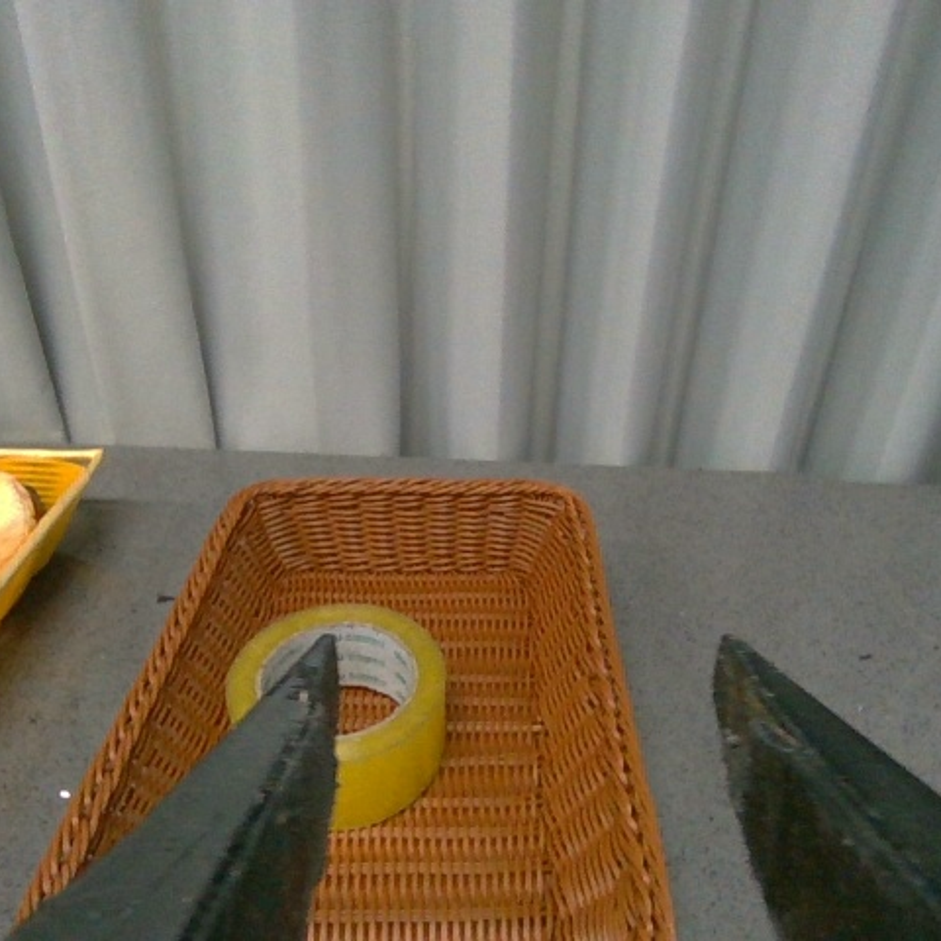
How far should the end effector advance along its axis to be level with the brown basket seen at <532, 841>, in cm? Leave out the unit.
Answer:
16.2
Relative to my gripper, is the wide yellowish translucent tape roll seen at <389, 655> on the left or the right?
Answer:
left
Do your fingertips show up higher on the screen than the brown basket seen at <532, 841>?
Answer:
yes
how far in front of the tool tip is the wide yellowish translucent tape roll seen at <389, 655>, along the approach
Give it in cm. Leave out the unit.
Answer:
24.6
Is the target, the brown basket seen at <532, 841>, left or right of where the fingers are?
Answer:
right
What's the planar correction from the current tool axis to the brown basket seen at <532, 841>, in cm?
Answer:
right 3.2 and down 27.0
